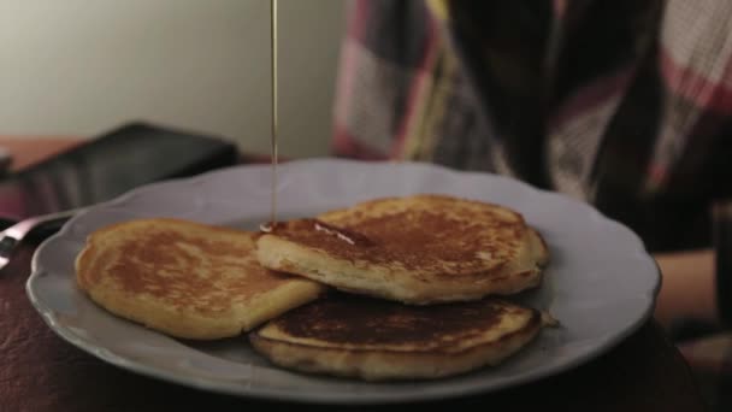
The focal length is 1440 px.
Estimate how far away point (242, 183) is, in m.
0.737
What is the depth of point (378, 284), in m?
0.568
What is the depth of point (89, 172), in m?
0.764
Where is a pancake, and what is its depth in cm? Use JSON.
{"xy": [396, 337], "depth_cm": 53.4}
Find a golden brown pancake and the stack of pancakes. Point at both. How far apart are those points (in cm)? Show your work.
Golden brown pancake: at (411, 248), depth ≈ 61.9 cm
Stack of pancakes: at (334, 286), depth ≈ 57.7 cm
Difference across the image ≈ 3.5 cm
Depth difference = 61.9 − 57.7 = 4.2 cm
Total distance = √(difference across the image² + depth difference²) = √(3.5² + 4.2²) = 5.5 cm
